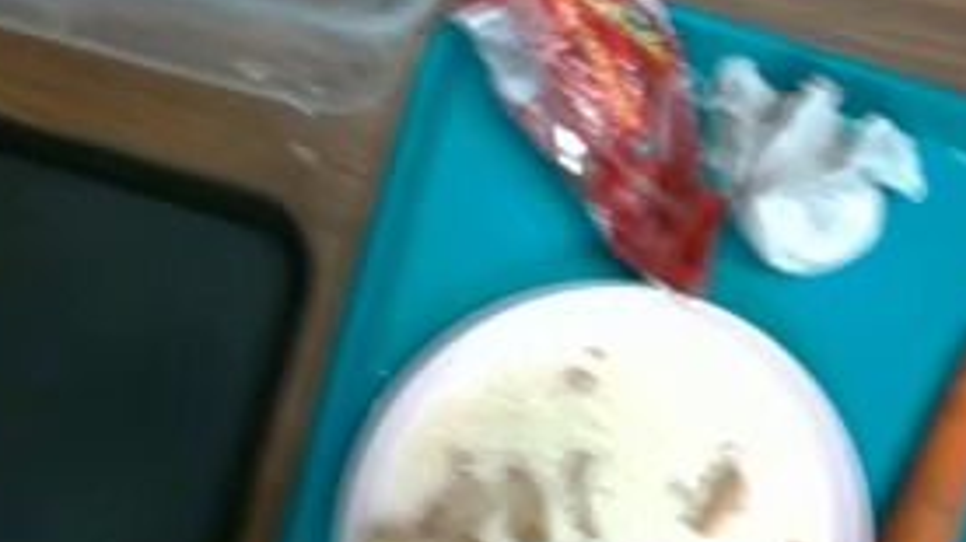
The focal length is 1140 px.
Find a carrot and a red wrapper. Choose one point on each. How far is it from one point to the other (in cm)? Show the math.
Carrot: pixel (932, 505), depth: about 40.4 cm
Red wrapper: pixel (565, 26), depth: about 38.2 cm
Difference across the image: about 21.1 cm
Depth difference = 40.4 - 38.2 = 2.2 cm
Straight-line distance = sqrt(difference across the image^2 + depth difference^2) = sqrt(21.1^2 + 2.2^2) = 21.2 cm
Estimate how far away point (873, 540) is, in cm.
41.1
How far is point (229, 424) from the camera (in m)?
0.400
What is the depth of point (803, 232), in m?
0.391
